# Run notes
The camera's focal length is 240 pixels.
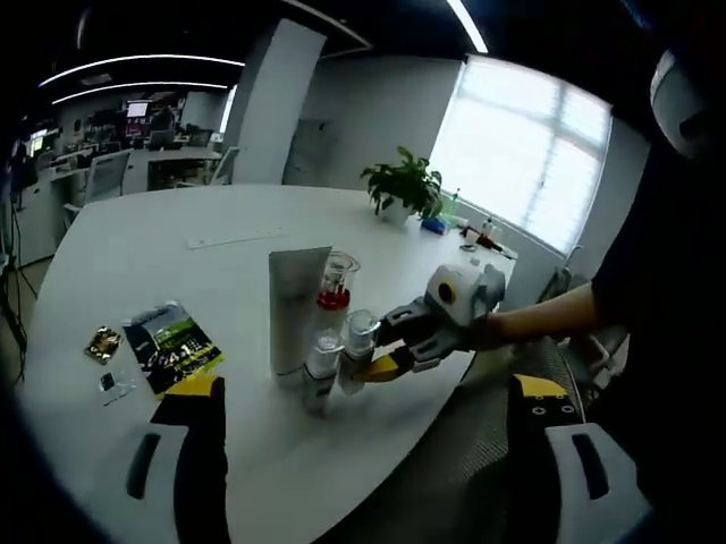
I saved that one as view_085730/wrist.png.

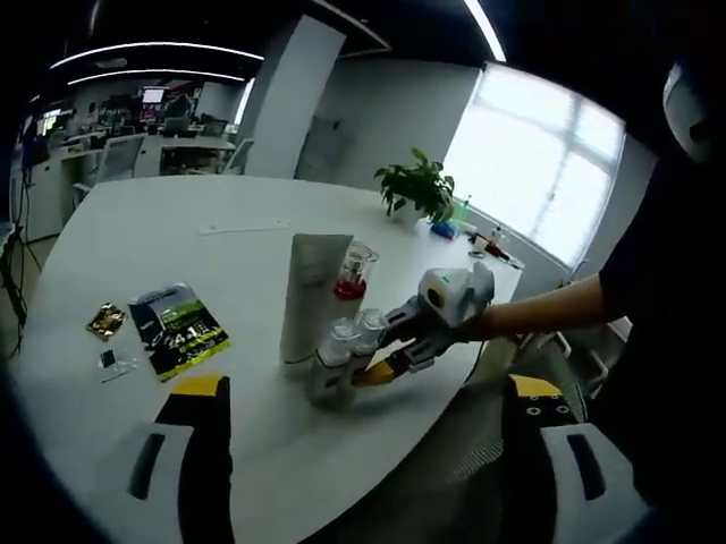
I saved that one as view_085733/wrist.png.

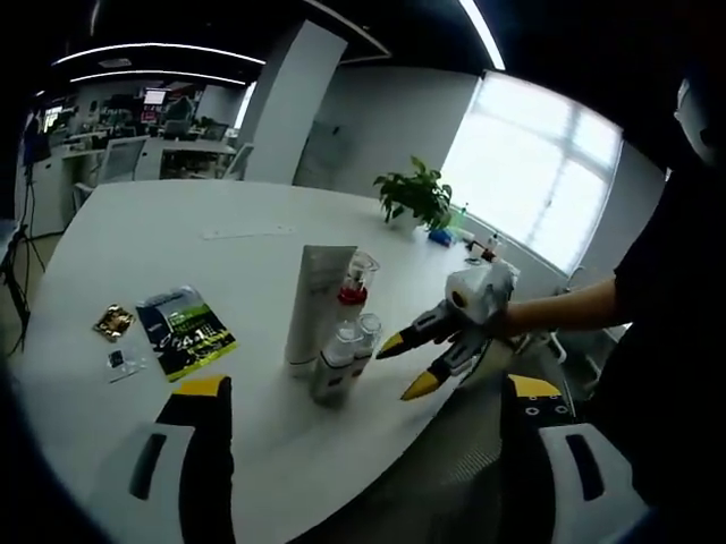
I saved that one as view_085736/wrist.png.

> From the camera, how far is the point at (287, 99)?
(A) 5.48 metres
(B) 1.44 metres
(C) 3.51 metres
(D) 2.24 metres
(D) 2.24 metres
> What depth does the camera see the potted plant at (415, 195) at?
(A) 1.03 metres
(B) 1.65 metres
(A) 1.03 metres
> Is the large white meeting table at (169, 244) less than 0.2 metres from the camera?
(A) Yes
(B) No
(B) No
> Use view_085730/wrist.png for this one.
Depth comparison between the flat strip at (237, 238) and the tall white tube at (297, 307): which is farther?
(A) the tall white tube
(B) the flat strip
(B) the flat strip
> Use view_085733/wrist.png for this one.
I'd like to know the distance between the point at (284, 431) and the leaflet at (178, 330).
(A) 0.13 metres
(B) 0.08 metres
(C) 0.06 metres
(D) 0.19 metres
(D) 0.19 metres
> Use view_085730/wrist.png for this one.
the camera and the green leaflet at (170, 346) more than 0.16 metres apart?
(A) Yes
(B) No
(A) Yes
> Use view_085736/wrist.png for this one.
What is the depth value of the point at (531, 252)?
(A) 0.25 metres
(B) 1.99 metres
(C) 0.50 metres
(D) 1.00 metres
(B) 1.99 metres
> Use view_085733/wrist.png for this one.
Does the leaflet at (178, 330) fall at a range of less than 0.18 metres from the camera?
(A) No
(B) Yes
(A) No
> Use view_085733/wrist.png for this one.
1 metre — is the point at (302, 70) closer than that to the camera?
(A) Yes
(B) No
(B) No
